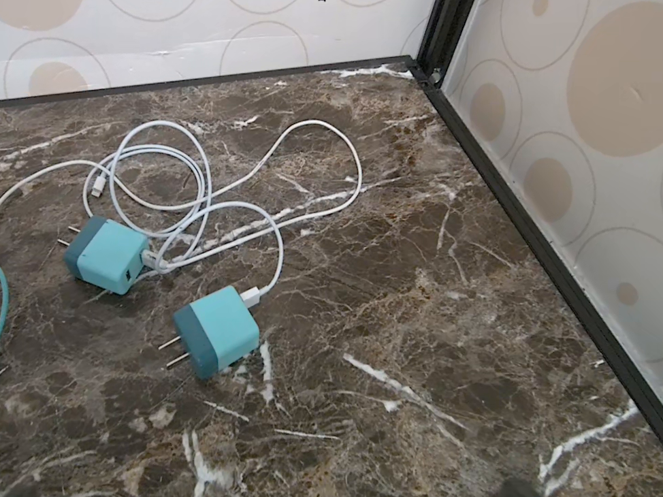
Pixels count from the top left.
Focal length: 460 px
Would the plug at [104, 255] make it through a 30mm-wide passage? True or false? False
